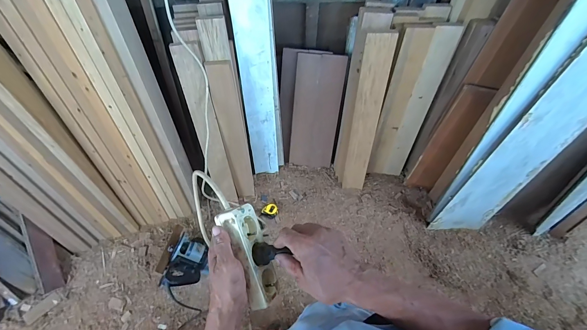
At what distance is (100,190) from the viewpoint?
1157mm

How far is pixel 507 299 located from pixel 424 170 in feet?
2.297

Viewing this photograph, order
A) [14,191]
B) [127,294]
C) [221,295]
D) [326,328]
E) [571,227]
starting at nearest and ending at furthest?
1. [221,295]
2. [326,328]
3. [14,191]
4. [127,294]
5. [571,227]

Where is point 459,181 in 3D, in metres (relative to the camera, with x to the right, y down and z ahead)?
(0.696, 0.069, 1.182)

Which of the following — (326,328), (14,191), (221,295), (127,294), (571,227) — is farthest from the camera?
(571,227)

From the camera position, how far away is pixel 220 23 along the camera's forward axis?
0.935m

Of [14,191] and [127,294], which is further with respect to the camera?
[127,294]

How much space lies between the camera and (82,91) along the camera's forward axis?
34.71 inches

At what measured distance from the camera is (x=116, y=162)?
3.618ft

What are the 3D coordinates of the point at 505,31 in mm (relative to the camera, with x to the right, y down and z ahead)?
(699, -441, 934)

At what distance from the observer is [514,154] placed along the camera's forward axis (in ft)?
3.505

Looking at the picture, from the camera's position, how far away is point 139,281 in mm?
1282

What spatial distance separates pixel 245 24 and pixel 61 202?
99.4 cm

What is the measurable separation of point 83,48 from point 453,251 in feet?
5.481

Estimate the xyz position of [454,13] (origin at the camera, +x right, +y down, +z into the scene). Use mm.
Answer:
(577, -542, 1013)

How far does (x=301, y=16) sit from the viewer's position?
1207 mm

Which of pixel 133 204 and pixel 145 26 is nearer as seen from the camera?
pixel 145 26

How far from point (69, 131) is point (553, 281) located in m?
2.160

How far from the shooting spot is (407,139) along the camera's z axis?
4.372 feet

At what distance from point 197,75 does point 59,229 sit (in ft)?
3.029

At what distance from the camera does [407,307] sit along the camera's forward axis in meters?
0.358

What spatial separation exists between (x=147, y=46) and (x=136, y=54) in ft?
1.073

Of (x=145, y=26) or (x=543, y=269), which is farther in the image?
(x=543, y=269)
